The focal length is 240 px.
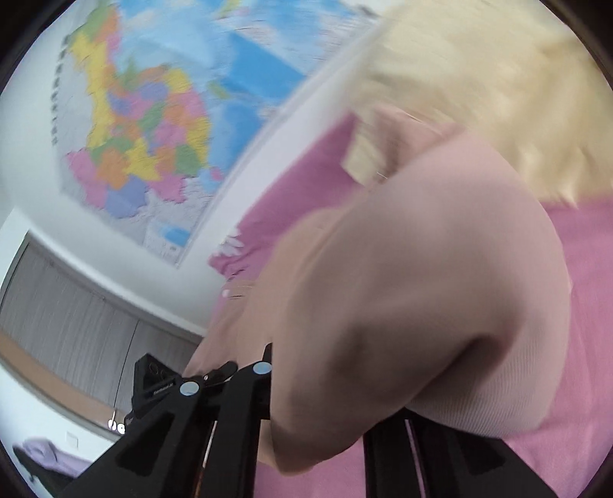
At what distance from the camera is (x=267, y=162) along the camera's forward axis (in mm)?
399

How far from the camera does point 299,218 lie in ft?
1.515

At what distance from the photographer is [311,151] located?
366 millimetres

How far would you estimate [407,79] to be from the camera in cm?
14.3

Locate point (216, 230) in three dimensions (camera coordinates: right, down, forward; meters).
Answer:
(-0.239, -0.083, 0.576)

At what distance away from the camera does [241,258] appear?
0.612 meters

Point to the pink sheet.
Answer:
(586,307)

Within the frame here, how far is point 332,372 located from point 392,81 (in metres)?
0.231

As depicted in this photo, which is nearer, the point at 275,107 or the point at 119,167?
the point at 275,107

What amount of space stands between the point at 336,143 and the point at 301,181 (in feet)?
0.329

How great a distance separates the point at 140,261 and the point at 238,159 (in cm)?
70.6

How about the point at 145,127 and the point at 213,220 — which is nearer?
the point at 145,127

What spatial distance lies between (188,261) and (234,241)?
25.6 centimetres

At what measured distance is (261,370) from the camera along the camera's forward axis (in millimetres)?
84

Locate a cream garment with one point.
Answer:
(479, 88)

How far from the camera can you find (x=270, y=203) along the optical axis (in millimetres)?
466

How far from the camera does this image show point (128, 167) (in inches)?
16.59

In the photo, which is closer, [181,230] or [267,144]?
[267,144]

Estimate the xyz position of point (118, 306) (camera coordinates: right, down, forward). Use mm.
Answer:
(-1174, 274, 1085)
